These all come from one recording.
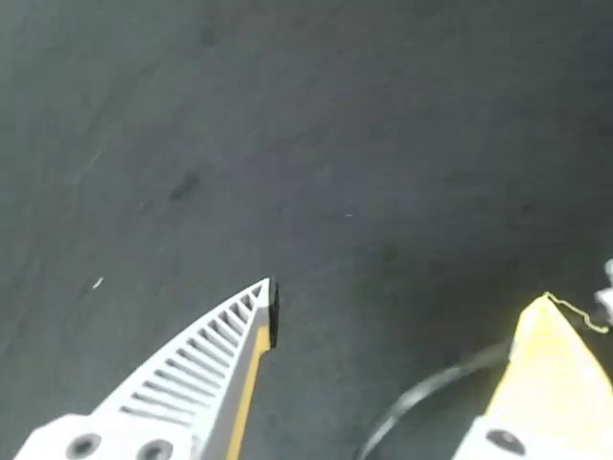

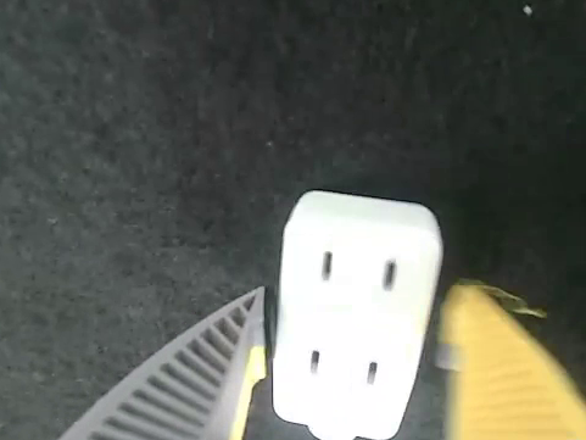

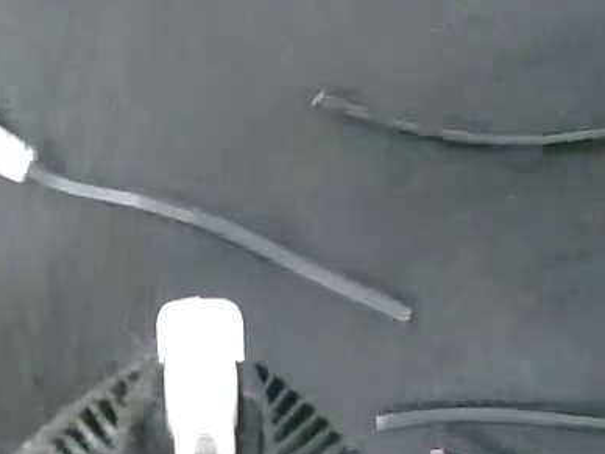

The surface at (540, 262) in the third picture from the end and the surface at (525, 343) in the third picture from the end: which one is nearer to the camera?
surface at (525, 343) in the third picture from the end
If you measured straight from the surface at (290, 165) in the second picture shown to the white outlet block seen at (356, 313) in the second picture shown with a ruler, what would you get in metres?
0.045
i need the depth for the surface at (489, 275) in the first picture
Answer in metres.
0.172
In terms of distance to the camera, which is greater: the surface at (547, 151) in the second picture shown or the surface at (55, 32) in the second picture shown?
surface at (55, 32) in the second picture shown
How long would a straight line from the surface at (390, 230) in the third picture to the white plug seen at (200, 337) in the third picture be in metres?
0.105
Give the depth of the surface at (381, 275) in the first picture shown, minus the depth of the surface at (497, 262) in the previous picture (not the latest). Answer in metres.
0.050
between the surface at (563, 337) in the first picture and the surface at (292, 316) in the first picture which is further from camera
surface at (292, 316) in the first picture
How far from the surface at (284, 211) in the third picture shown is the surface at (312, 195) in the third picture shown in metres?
0.010
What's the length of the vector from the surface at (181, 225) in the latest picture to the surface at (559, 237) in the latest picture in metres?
0.115
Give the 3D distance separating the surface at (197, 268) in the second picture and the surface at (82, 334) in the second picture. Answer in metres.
0.048
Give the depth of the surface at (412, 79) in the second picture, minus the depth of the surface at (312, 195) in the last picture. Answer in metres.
-0.089
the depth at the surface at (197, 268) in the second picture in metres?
0.159
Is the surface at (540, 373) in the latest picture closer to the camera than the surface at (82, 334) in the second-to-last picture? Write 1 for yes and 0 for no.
0
